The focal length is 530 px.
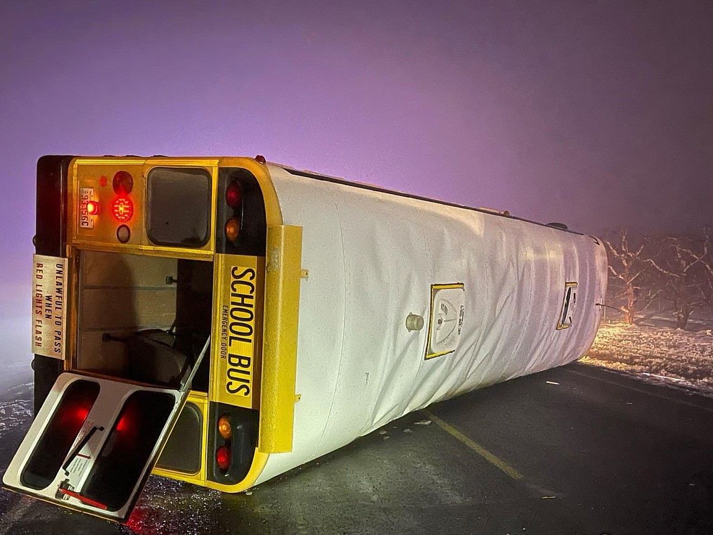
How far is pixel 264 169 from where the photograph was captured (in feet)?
10.8

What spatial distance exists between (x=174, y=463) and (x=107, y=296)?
1.46 meters

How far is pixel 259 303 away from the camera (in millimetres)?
3268

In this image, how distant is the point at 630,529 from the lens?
12.1ft

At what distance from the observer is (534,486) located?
4.31m

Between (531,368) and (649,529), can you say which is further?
(531,368)

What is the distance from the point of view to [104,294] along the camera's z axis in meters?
4.15

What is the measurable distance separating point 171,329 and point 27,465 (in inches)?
69.1

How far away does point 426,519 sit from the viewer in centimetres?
364

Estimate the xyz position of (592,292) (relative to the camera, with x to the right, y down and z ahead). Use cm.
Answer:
(402, 43, 905)

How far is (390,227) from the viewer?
4280 mm

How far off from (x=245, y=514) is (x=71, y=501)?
1.05m

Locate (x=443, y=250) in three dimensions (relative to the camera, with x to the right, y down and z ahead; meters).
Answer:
(0.82, -0.16, 4.96)

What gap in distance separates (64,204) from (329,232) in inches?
75.2

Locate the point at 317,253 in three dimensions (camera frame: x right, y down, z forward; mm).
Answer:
(-259, -94, 3491)

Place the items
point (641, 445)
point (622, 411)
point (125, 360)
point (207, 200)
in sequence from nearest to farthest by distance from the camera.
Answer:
point (207, 200) → point (125, 360) → point (641, 445) → point (622, 411)

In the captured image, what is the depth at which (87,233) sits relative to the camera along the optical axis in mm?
3747

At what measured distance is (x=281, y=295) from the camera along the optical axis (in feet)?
10.3

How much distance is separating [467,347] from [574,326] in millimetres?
3882

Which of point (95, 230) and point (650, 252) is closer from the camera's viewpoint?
point (95, 230)

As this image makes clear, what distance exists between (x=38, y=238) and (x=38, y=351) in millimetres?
823

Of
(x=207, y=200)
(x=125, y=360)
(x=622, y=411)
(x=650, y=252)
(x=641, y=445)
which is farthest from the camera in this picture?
(x=650, y=252)

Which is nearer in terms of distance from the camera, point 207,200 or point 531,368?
point 207,200
